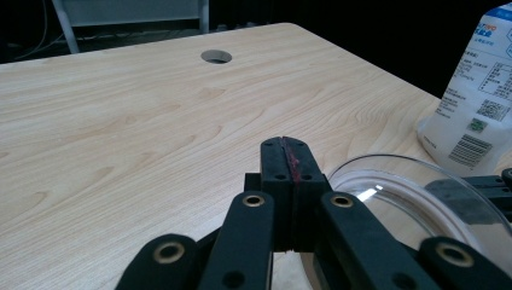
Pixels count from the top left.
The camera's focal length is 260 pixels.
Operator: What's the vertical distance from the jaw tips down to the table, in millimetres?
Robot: 111 millimetres
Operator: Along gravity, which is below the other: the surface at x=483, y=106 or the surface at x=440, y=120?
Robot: the surface at x=440, y=120
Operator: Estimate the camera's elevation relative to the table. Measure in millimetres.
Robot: 193 millimetres
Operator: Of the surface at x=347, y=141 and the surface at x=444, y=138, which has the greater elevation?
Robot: the surface at x=444, y=138
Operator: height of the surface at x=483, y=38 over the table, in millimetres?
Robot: 127 millimetres
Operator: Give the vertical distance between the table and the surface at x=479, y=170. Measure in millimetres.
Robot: 17 millimetres
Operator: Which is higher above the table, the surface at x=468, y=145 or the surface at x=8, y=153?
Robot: the surface at x=468, y=145
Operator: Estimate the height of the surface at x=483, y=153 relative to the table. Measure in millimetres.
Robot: 38 millimetres
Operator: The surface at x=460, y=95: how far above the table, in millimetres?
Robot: 78 millimetres
